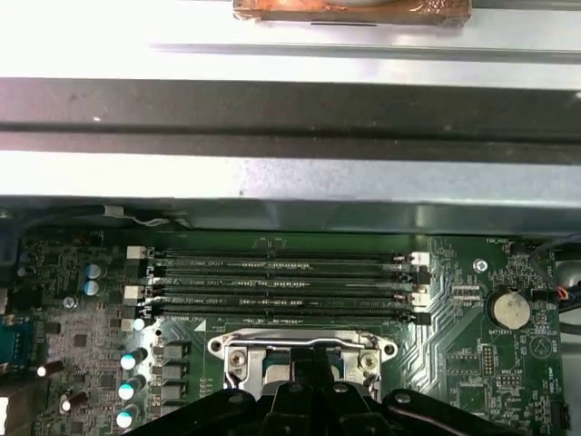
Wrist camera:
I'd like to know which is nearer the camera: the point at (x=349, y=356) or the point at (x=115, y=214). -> the point at (x=115, y=214)
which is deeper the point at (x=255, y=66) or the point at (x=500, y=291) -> the point at (x=255, y=66)
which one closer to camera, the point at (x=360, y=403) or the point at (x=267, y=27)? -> the point at (x=360, y=403)
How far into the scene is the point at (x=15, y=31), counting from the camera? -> ~234mm
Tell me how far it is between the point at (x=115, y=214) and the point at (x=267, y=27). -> ~162mm
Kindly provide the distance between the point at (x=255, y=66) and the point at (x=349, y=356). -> ~188mm
